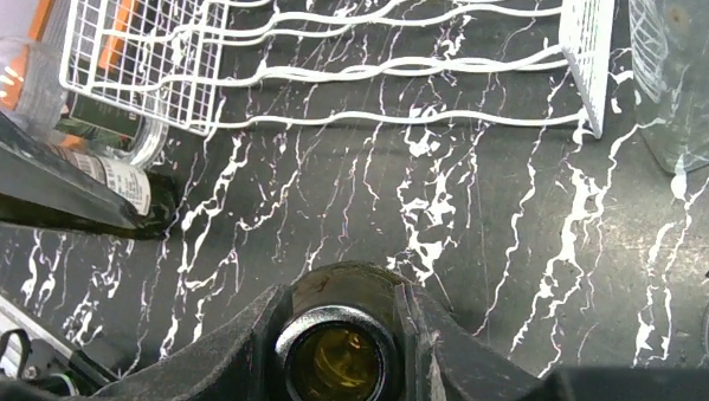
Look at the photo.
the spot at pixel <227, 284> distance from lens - 0.483 meters
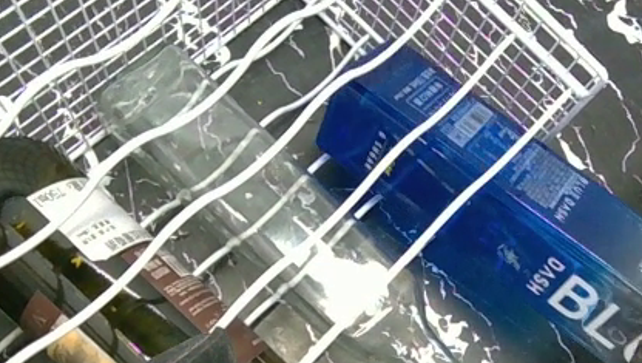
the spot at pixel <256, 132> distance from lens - 0.375 meters
